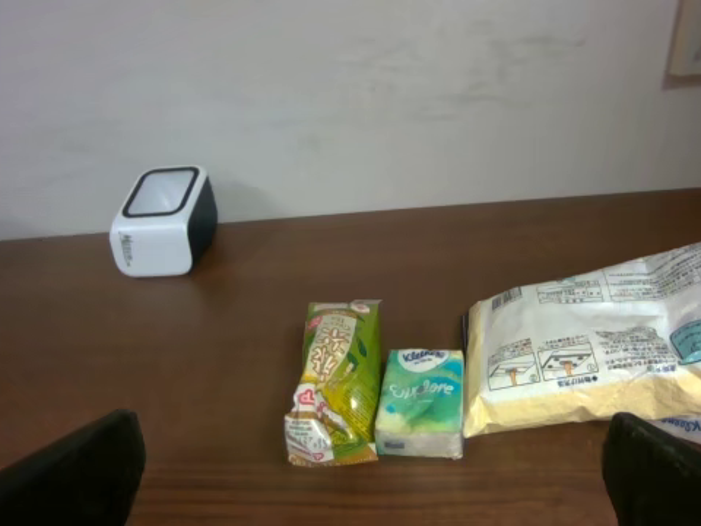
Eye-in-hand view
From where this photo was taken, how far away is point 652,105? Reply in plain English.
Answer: In this image, the depth of point 652,105 is roughly 21.4 in.
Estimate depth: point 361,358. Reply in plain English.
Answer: The scene depth at point 361,358 is 12.4 in.
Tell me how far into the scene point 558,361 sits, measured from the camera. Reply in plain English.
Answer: Along the camera's viewing axis, point 558,361 is 10.9 in out.
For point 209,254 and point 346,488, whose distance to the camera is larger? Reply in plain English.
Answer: Between point 209,254 and point 346,488, the more distant from the lens is point 209,254.
